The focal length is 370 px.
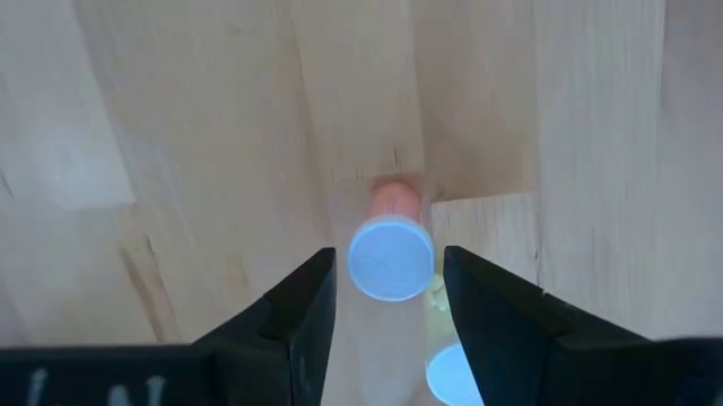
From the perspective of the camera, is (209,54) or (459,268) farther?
(209,54)

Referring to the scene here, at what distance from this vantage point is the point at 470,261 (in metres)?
0.092

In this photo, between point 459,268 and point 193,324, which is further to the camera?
point 193,324

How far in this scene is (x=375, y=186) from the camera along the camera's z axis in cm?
15.9

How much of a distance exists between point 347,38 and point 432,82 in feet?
0.125

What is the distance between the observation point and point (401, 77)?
0.145m

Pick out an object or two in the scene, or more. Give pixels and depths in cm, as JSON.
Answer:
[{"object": "red-pink medicine bottle", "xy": [391, 257], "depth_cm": 10.3}]

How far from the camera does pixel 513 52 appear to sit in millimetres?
138

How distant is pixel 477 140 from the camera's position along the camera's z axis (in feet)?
0.487

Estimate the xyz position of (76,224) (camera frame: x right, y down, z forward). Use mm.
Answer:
(-145, 12, 183)

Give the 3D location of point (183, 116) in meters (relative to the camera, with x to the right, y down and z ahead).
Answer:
(-0.079, -0.038, 0.161)

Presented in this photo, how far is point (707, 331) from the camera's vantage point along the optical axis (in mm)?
158

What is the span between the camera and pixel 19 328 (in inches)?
8.08

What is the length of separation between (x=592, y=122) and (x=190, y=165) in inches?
6.79

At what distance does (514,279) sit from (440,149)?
8.2 cm

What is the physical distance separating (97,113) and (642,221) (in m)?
0.244

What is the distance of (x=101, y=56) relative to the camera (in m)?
0.158

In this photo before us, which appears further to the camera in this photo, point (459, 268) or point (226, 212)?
point (226, 212)
